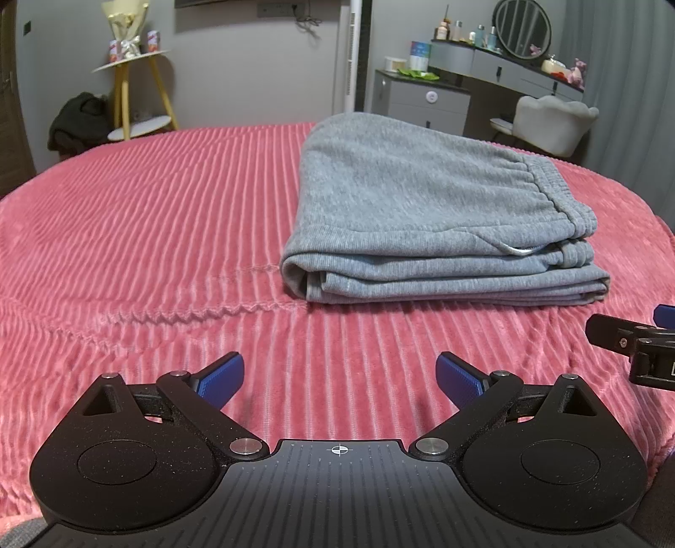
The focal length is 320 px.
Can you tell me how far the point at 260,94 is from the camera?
148.6cm

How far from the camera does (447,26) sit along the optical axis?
45.62 inches

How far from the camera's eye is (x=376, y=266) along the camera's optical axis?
225 mm

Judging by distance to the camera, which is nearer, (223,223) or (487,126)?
(223,223)

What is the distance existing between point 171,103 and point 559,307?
1.978 metres

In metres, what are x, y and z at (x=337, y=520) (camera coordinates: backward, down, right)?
(-0.043, 0.041, -0.001)

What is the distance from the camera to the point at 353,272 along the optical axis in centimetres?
21.9

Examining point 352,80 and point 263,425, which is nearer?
point 263,425

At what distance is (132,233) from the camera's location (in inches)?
10.79

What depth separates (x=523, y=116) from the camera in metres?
1.096

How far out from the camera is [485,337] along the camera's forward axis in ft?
0.741

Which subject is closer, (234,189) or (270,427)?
(270,427)

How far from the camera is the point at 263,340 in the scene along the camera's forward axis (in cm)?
20.4

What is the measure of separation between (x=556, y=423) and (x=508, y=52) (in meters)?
1.935

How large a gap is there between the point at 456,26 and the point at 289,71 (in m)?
0.936

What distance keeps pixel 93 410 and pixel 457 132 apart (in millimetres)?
1570

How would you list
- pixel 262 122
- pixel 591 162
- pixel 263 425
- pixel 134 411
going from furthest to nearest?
pixel 262 122, pixel 591 162, pixel 263 425, pixel 134 411

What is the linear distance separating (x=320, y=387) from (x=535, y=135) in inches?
58.50

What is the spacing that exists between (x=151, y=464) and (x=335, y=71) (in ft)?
5.999

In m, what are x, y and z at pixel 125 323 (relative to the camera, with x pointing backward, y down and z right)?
(-0.195, 0.031, -0.162)

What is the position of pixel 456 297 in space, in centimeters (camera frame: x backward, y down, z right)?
(-24.0, 1.2, 9.1)

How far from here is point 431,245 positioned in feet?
0.727

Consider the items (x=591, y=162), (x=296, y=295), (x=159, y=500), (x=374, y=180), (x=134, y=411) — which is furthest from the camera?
(x=591, y=162)
